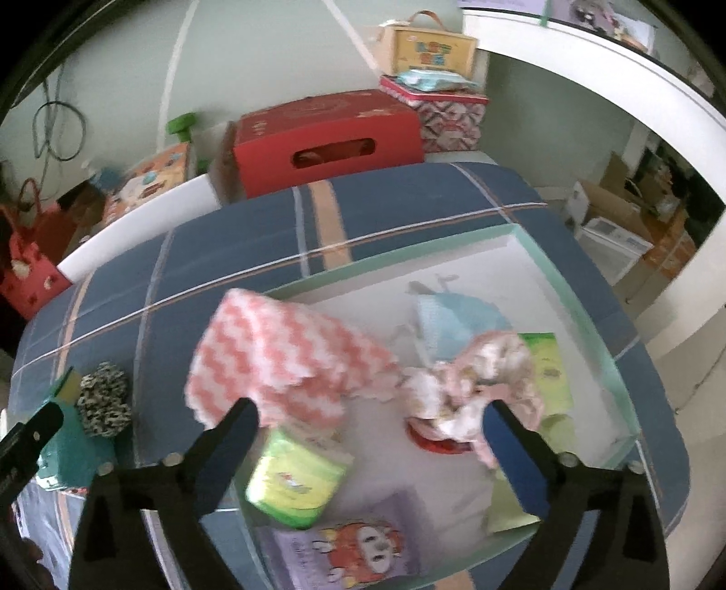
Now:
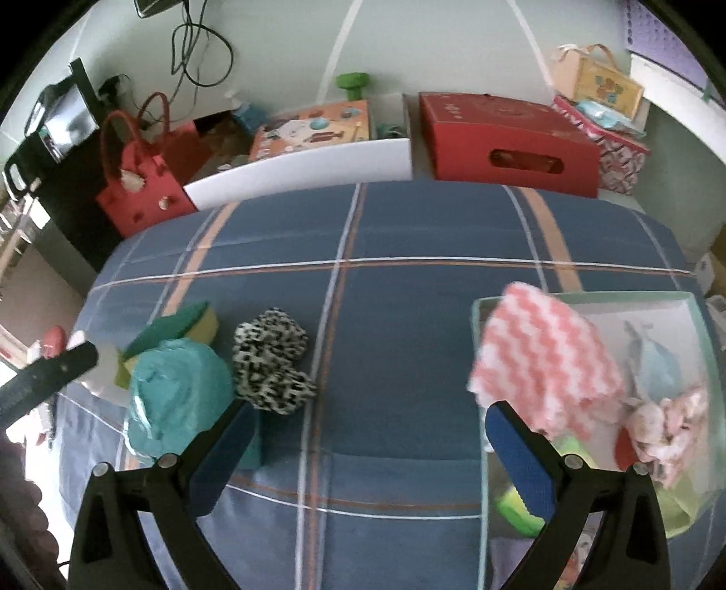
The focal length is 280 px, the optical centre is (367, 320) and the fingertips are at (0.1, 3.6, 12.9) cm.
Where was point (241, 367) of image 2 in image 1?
[81, 409]
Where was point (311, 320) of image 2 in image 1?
[131, 361]
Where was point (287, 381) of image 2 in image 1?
[108, 412]
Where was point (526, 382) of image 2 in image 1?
[236, 380]
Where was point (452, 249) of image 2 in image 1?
[230, 268]
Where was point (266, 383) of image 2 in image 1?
[94, 416]
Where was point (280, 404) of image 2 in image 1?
[103, 429]
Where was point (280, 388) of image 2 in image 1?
[103, 418]
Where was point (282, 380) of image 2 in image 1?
[105, 412]
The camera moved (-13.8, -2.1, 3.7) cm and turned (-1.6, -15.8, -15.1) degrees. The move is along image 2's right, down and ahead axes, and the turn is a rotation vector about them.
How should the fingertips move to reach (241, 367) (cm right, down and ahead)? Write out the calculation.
Same point in image 1: (81, 409)
Lens distortion: too large to triangulate
Depth by eye ≈ 17.0 cm
Right of the camera ≈ -8.3 cm
Down from the camera ≈ 3.1 cm
From the fingertips = (right, down, depth) - fingertips = (-8.3, 3.1, 17.0) - (0.1, 3.6, 12.9) = (-8.4, -0.5, 4.1) cm
Between the fingers? no
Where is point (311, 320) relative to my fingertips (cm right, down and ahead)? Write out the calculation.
Same point in image 1: (131, 361)
Lens distortion: too large to triangulate
Depth by eye ≈ 24.1 cm
Right of the camera = (x - centre x) * depth / focal length = (311 - 367) * 24.1 / 280 = -4.8 cm
Down from the camera = (y - centre y) * depth / focal length = (320 - 320) * 24.1 / 280 = 0.0 cm
From the fingertips = (right, down, depth) - fingertips = (-4.8, 0.0, 24.1) - (0.1, 3.6, 12.9) = (-4.9, -3.6, 11.2) cm
Between the fingers? no
